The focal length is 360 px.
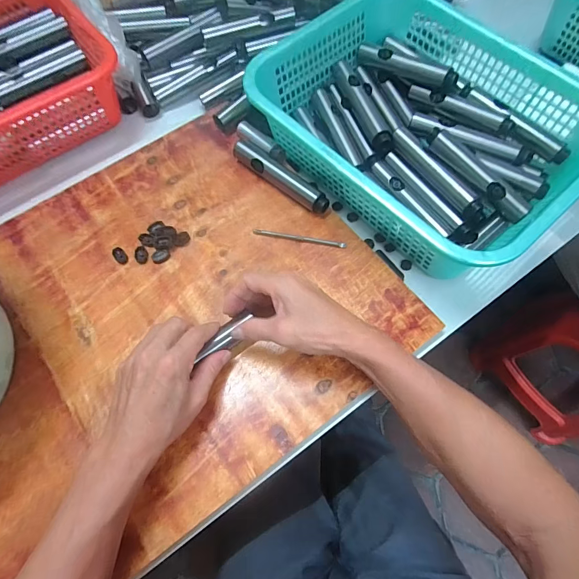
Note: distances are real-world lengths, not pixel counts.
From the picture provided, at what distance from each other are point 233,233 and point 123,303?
0.160 meters

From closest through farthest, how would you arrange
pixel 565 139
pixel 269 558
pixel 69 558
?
pixel 69 558, pixel 269 558, pixel 565 139

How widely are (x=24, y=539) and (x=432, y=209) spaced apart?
0.571 m

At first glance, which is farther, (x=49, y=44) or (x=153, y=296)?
(x=49, y=44)

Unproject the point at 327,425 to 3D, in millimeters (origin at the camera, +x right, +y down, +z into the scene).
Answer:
(41, 146, 365)

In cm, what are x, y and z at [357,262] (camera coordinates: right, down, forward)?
(8.5, -3.0, 44.8)

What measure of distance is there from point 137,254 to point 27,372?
18.1 cm

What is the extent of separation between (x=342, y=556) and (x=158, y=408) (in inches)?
14.89

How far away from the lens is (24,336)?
16.44 inches

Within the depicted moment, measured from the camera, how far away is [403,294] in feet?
1.394

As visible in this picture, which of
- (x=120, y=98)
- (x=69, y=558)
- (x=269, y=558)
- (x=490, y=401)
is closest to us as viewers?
(x=69, y=558)

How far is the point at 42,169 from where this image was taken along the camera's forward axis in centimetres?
54.6

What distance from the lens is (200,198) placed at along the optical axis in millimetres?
501

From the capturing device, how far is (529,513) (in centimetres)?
26.8

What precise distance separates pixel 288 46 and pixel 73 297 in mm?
411

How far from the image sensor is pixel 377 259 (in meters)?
0.448

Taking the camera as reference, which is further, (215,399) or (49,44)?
(49,44)

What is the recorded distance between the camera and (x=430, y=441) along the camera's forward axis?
32.2 centimetres

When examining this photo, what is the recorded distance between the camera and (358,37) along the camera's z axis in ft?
1.826

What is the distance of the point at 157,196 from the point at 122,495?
0.369 m

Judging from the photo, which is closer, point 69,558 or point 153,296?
point 69,558

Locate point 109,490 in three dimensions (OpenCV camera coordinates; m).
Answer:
(-0.149, 0.167, 0.281)

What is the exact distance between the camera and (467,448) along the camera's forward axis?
0.295 m
